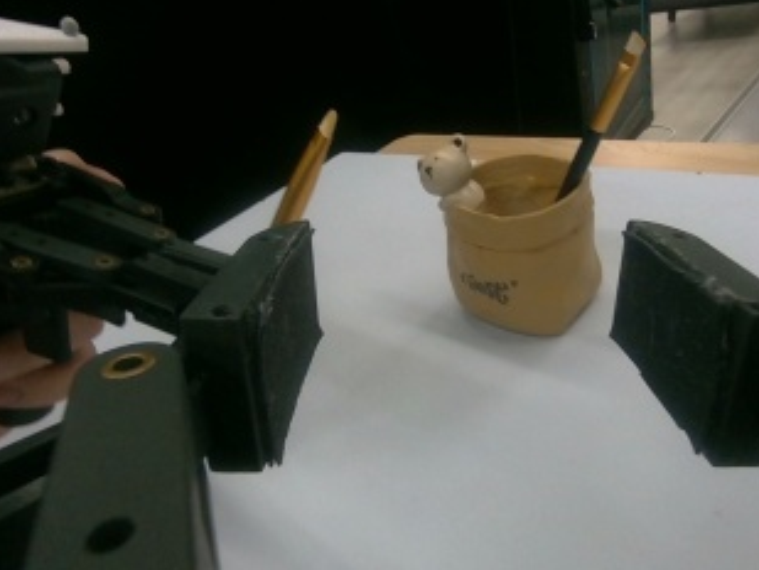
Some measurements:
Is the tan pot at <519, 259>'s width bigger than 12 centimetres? no
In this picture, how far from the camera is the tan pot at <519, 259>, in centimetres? 26 centimetres
